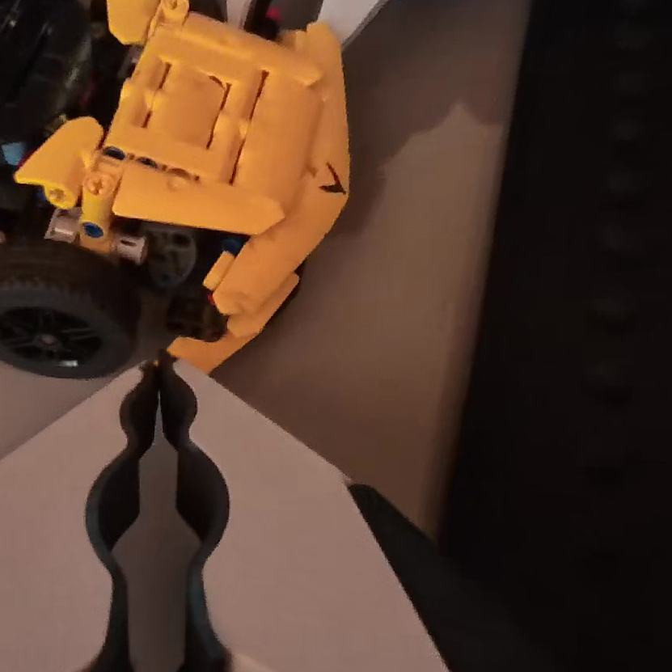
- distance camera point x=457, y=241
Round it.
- around 22 centimeters
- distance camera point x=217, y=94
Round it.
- around 17 centimeters
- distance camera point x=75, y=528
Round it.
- around 8 centimeters
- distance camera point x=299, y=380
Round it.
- around 18 centimeters
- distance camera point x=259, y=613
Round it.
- around 7 centimeters
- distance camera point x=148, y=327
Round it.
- around 18 centimeters
